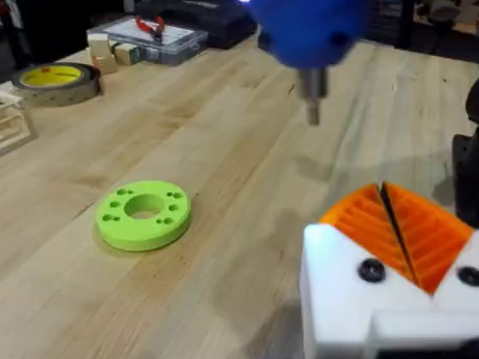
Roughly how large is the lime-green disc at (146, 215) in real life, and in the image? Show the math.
True size ≈ 8.6 cm
Opposite edges: (96, 215), (189, 215)
Size in pixels = 189 − 96 = 93 px
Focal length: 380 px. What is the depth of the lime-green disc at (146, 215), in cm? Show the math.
Depth = focal length × true size / size in pixels = 380 × 8.6 / 93 = 35.1 cm
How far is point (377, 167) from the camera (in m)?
0.499
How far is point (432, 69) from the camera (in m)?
0.813
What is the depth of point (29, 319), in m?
0.292
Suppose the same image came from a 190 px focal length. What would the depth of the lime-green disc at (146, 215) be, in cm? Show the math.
Depth = focal length × true size / size in pixels = 190 × 8.6 / 93 = 17.6 cm
